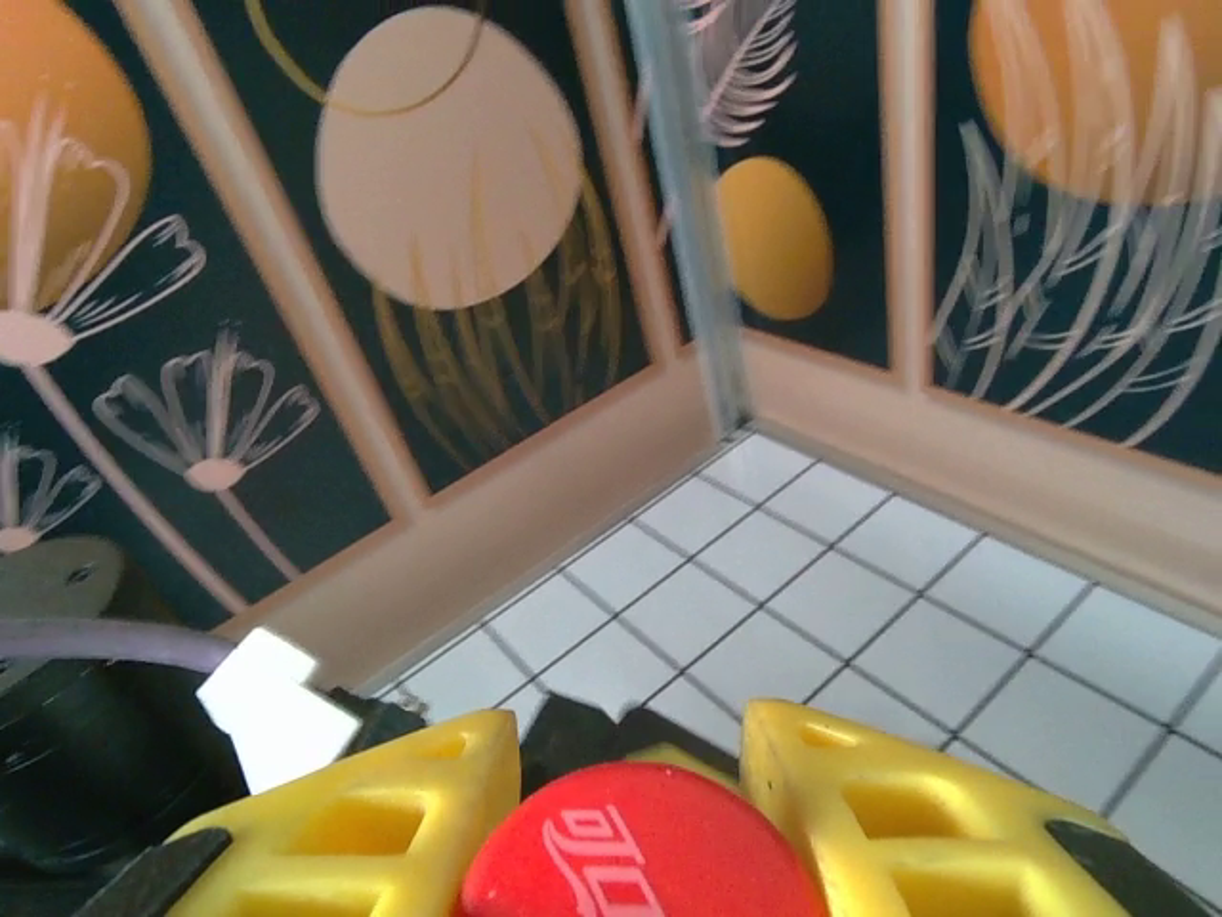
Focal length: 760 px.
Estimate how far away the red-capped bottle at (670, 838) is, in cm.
6.2
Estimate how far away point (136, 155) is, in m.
0.542
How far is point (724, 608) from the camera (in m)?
0.714
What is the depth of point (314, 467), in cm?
70.1
